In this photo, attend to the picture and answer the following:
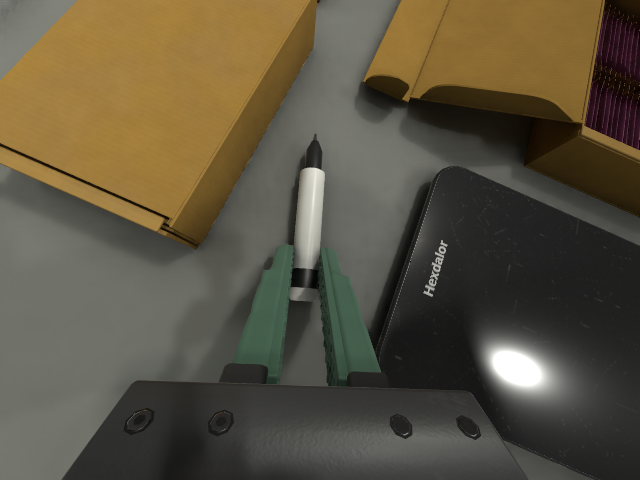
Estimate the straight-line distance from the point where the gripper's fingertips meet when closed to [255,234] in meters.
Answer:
0.043

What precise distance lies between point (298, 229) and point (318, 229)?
13 mm

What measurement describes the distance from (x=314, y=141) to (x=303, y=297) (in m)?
0.112

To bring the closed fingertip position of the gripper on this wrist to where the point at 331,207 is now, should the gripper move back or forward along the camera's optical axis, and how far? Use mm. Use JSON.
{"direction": "forward", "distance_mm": 22}

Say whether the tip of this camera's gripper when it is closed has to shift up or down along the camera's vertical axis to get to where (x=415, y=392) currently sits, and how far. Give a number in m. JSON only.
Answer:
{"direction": "down", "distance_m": 0.025}

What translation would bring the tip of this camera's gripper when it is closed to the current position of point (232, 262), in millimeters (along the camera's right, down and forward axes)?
(-53, 4, 5)

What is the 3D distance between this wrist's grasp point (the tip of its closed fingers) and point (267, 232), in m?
0.036

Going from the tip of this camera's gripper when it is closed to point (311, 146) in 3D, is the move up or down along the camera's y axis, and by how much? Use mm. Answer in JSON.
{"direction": "up", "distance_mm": 80}

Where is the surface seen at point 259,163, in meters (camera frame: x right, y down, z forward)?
(-0.048, -0.060, 0.192)

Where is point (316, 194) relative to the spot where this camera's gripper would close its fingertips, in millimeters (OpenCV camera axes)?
(7, -43, -2)

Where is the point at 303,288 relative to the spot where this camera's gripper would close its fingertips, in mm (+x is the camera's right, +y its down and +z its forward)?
(0, 18, -18)

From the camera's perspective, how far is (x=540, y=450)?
149 millimetres

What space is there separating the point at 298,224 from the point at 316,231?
13mm

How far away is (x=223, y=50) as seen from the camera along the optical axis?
6.10 inches

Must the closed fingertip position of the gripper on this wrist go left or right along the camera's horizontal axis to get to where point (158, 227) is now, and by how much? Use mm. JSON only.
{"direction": "left", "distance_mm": 76}

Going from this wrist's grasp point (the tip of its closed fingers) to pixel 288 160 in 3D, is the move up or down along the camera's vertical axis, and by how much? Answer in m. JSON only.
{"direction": "up", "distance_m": 0.076}

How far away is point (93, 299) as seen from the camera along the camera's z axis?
15.9 cm

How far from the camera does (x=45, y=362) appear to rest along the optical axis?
14.9cm

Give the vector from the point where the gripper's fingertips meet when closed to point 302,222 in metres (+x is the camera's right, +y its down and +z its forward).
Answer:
(-0.002, -0.024, -0.007)

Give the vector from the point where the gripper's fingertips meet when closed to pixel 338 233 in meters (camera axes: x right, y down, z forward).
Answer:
(0.024, -0.017, 0.018)
